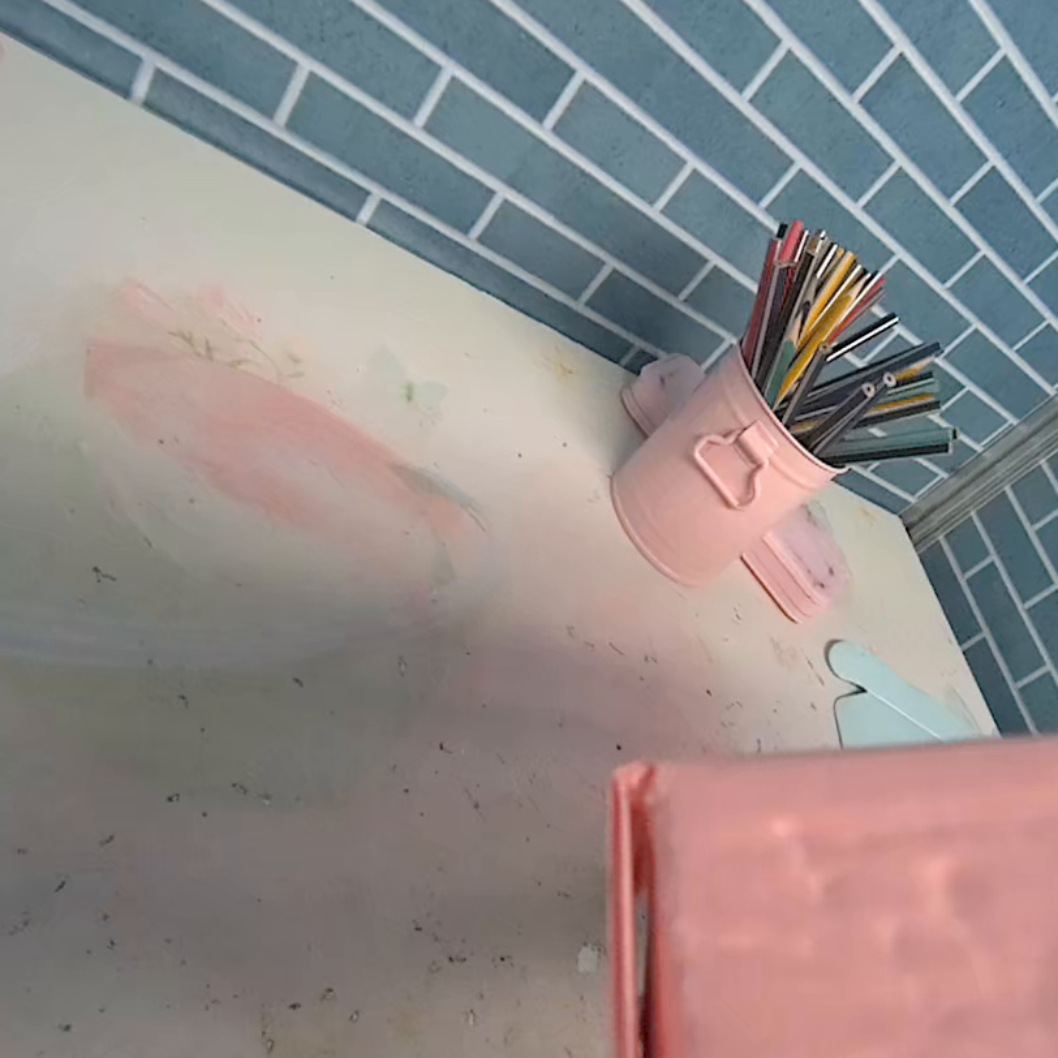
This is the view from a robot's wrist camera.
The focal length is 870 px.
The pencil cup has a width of 114 mm.
